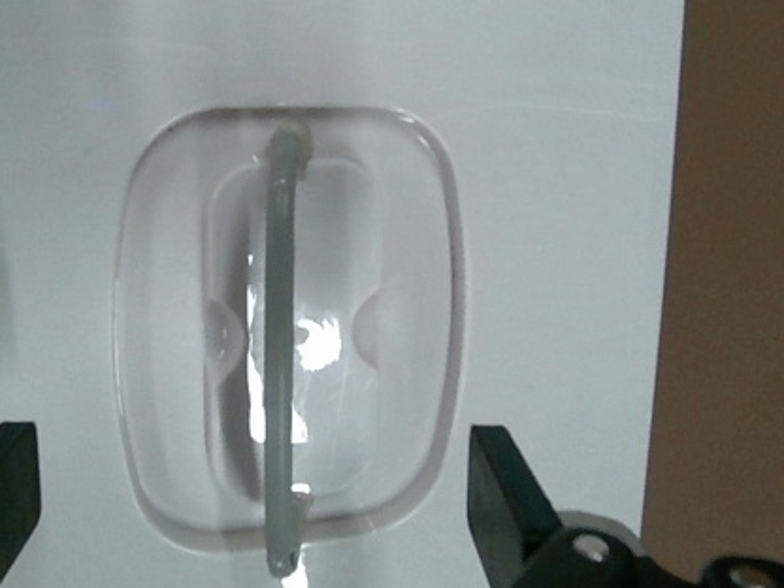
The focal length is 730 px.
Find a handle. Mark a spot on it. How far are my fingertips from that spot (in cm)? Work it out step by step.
Where the fingertips would meet: at (254, 465), depth ≈ 16.4 cm
Handle: at (291, 138), depth ≈ 19.4 cm
Ahead = object depth - fingertip depth = 19.4 - 16.4 = 3.0 cm
Right of the fingertips ≈ 0.8 cm
Down from the fingertips ≈ -7.6 cm
Straight-line distance = √(ahead² + right² + down²) = √(3.0² + 0.8² + (-7.6)²) = 8.2 cm
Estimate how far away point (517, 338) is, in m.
0.217
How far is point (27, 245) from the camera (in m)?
0.185
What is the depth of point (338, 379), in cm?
20.8
